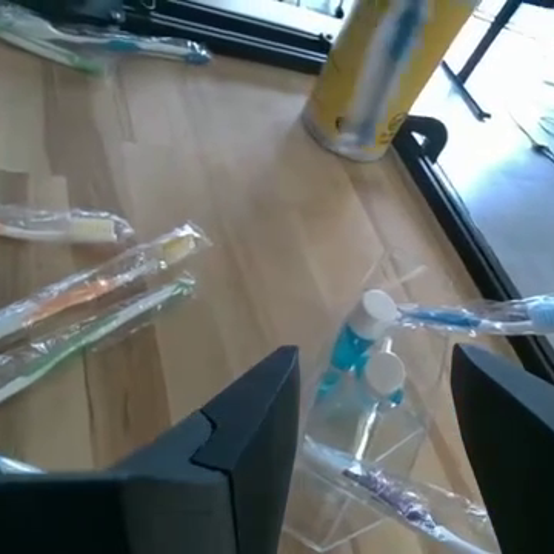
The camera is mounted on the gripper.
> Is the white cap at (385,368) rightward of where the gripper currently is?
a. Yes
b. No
a
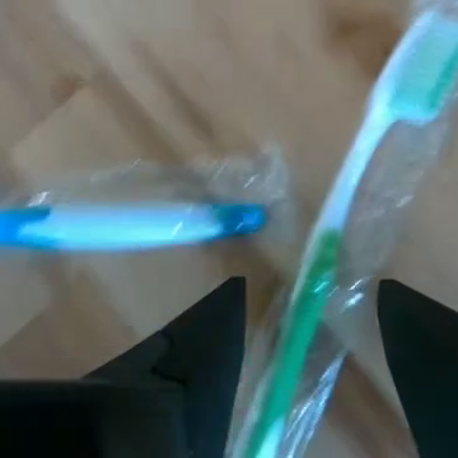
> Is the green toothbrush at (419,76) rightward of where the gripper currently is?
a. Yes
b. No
a
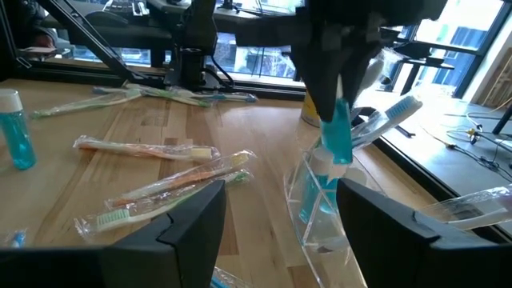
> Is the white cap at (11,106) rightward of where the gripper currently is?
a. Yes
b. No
b
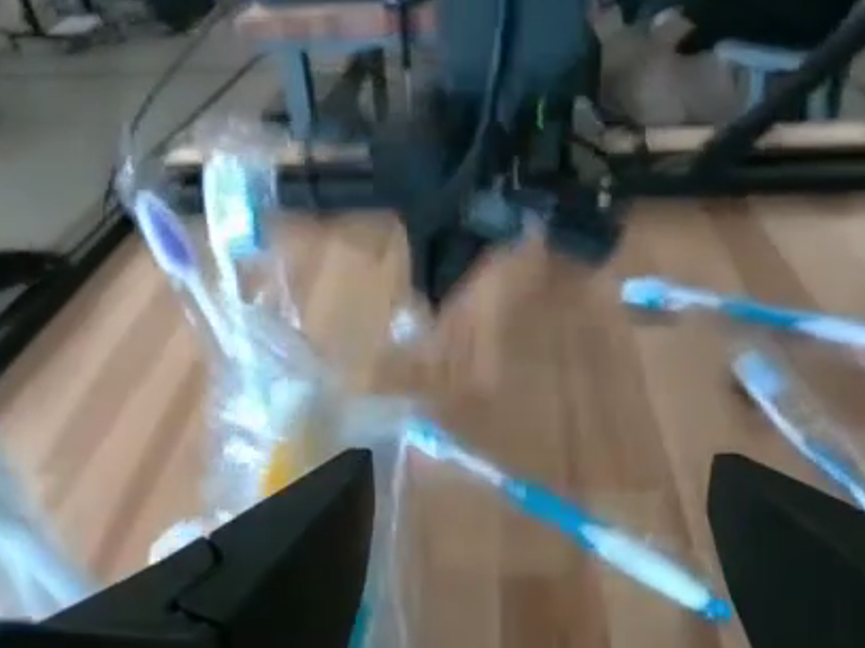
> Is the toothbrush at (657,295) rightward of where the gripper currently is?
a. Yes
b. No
a
